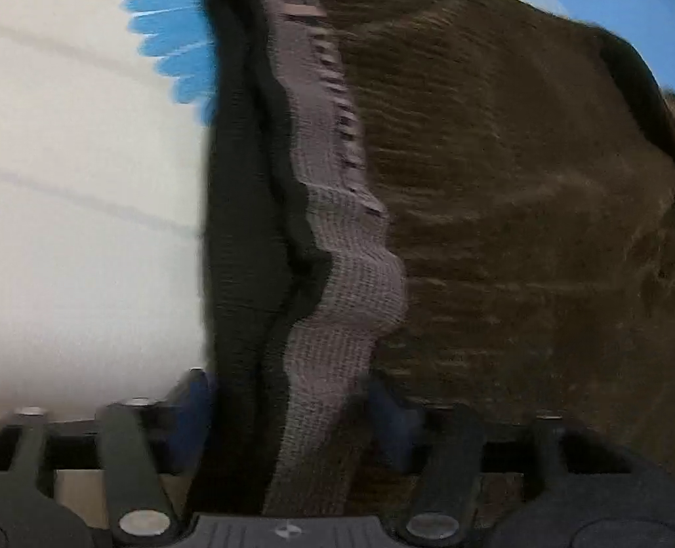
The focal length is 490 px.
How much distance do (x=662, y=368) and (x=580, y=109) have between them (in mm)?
194

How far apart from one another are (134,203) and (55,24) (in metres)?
0.099

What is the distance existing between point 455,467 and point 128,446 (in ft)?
0.191

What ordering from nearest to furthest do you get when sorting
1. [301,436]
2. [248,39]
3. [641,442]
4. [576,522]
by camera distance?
[576,522]
[301,436]
[248,39]
[641,442]

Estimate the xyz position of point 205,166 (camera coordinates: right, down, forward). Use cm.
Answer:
(-5.2, -4.3, 18.8)

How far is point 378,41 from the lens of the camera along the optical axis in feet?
0.780

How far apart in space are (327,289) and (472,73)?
186 millimetres

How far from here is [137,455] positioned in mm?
76

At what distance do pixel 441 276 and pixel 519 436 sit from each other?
0.130 meters

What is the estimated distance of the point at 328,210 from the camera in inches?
6.97

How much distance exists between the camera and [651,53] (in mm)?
470

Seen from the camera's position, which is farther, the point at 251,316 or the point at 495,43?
the point at 495,43

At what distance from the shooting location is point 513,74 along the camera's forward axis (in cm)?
28.7

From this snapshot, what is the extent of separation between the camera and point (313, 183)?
18.0 centimetres

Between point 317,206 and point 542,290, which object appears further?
point 542,290

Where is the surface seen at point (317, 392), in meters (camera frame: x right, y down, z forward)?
(-0.006, 0.037, 0.148)

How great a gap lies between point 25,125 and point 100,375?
10.4cm

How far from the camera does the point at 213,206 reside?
17.8 centimetres

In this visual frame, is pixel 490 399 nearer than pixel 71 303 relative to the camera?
No

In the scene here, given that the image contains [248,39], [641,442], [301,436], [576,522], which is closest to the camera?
[576,522]

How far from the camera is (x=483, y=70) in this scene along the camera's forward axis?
10.76 inches

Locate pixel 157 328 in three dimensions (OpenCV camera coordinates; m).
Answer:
(-0.063, 0.020, 0.164)

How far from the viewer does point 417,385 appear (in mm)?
196
